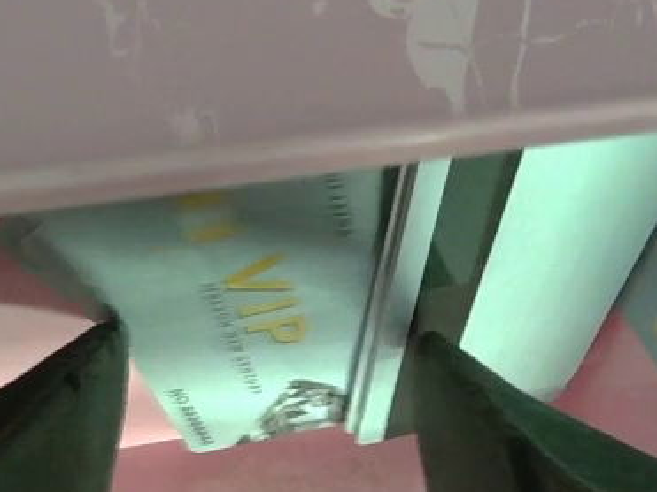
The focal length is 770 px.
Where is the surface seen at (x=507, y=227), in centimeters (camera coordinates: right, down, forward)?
(3.1, -0.3, 13.8)

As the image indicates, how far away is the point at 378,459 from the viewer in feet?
0.61

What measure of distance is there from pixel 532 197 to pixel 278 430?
0.08 m

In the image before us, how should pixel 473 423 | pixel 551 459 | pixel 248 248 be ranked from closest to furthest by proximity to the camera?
pixel 551 459 < pixel 473 423 < pixel 248 248

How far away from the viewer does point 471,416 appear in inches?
4.24

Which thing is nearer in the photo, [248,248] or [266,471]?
[248,248]

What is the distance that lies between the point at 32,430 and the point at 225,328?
0.178ft

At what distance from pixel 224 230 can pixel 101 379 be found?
0.03 meters

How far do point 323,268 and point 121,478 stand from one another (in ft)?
0.28

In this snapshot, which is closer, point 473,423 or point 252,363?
point 473,423

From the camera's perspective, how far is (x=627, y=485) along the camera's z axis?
0.252ft

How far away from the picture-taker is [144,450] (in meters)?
0.18

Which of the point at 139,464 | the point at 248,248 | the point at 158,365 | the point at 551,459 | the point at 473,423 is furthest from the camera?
the point at 139,464

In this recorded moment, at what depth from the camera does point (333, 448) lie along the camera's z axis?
187mm

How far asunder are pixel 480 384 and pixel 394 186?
0.110ft

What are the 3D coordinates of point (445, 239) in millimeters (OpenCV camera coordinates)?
(20, -1, 135)

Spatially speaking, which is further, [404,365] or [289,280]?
[404,365]

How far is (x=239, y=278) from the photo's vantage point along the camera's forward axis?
0.13 m

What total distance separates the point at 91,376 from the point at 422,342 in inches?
2.35

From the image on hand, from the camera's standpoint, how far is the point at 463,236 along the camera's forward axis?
0.446ft

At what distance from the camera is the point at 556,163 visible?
5.10 inches

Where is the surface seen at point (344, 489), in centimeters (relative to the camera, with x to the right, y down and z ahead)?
(0.3, 5.8, 18.1)

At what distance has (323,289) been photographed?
140 mm
